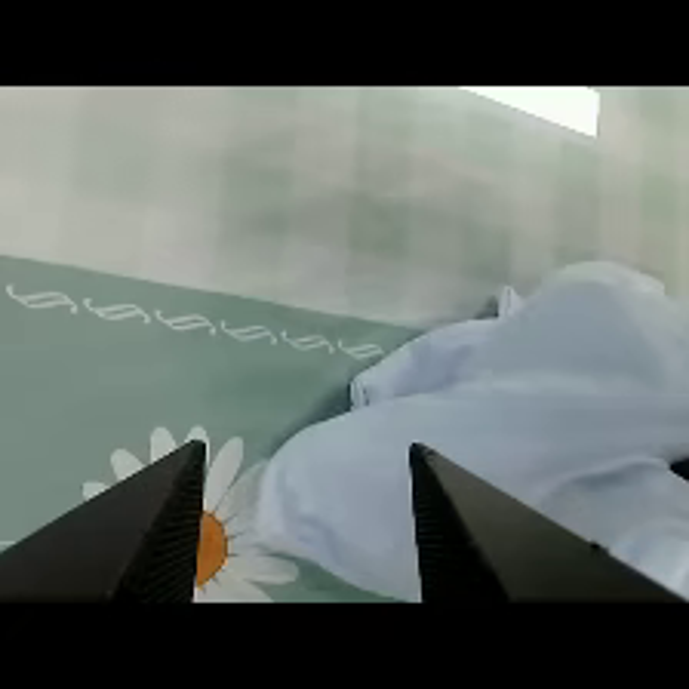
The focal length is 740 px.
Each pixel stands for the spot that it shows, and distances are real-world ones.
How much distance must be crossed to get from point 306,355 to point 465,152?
0.597ft

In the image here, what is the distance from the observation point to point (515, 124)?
50.1 centimetres

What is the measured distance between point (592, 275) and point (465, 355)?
5.32 inches

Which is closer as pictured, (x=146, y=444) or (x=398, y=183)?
(x=146, y=444)

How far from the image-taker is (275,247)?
0.407m

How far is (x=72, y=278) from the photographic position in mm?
357

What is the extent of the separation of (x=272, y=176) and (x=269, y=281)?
0.199ft

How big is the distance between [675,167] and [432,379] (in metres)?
0.292

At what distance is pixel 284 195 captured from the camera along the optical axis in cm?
41.5

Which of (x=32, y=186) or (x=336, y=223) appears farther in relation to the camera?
(x=336, y=223)

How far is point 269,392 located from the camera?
391 millimetres

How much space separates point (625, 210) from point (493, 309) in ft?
0.491

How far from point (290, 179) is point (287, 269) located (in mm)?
53

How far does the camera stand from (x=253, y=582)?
1.216 ft

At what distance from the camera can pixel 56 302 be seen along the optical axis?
0.352m

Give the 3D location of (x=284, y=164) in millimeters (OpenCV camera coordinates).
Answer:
(-21, -109, 418)

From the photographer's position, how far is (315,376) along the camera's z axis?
405 millimetres

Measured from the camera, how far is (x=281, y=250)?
40.8cm

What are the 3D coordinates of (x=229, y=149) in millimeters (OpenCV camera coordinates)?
(-50, -114, 404)

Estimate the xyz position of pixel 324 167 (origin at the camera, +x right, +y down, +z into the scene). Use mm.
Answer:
(2, -110, 429)

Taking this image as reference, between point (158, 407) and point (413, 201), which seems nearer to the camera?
point (158, 407)
